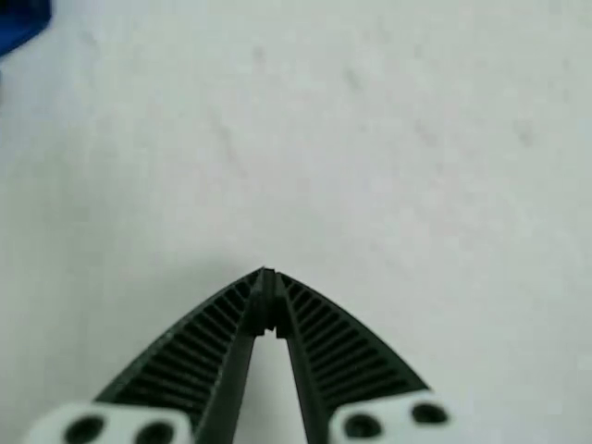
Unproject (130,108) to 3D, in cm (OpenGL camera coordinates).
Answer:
(-7.3, 5.0, -18.4)

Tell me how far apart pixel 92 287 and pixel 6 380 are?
48 millimetres

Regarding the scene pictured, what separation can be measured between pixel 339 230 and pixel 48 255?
120 mm

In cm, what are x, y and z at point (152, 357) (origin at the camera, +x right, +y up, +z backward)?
(-3.1, -2.9, -9.1)

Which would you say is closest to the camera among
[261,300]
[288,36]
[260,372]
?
[261,300]

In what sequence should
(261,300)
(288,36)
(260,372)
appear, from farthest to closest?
(288,36), (260,372), (261,300)

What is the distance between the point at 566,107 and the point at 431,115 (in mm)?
48

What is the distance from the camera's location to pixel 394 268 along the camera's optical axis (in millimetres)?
149

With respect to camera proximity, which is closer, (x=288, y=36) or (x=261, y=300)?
(x=261, y=300)

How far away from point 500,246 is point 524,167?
0.030m

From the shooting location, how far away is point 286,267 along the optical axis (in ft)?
0.511

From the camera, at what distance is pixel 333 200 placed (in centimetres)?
15.9

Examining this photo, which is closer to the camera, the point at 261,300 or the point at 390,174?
the point at 261,300

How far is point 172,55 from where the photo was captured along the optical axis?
0.188 m

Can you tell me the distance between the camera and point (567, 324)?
0.448 feet

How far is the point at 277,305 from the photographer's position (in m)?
0.123

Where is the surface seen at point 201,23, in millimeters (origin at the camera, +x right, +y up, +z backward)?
(-43, 90, -190)

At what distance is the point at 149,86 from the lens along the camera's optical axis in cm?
18.6

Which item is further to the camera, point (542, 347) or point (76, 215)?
point (76, 215)

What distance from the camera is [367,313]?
147 mm

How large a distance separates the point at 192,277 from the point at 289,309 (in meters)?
0.062

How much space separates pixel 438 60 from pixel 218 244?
113 mm

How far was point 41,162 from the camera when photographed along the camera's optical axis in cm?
18.5
